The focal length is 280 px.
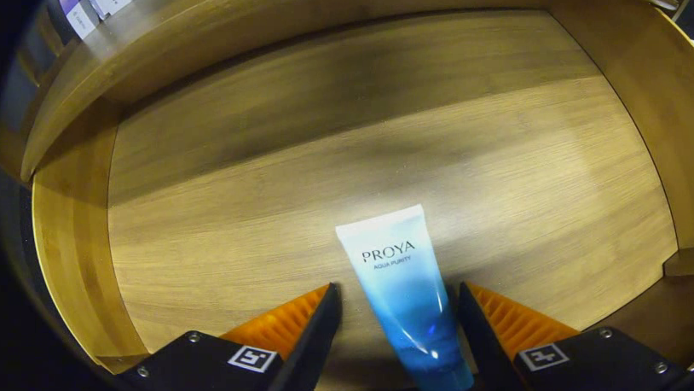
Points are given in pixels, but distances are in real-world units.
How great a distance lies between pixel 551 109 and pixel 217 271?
0.896 feet

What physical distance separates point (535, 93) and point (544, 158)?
0.200 ft

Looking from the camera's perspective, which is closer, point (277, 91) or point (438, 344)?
point (438, 344)

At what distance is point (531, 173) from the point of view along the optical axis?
0.148m

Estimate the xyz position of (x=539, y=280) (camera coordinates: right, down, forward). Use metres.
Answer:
(0.114, 0.064, 0.134)

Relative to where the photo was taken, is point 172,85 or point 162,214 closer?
point 162,214

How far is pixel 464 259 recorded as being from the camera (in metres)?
0.148

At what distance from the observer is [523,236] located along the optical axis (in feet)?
0.466

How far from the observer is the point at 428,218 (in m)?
0.157

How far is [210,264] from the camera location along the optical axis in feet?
0.584

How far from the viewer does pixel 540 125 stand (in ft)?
0.500

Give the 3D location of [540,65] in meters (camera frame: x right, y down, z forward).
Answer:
(0.153, -0.120, 0.161)

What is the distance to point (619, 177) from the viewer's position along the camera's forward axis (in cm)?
13.0

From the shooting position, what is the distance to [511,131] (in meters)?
0.156

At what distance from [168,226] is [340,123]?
16.6 cm

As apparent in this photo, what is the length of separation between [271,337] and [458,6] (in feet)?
0.991

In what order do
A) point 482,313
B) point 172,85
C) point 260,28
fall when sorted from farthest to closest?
point 172,85 > point 260,28 > point 482,313

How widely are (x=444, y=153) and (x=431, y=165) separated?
0.012m

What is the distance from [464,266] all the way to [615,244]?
0.119 meters

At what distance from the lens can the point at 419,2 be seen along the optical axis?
0.172m

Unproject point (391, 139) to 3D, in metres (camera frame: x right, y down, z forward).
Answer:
(0.028, -0.040, 0.171)

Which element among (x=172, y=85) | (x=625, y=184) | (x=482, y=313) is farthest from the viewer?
(x=172, y=85)
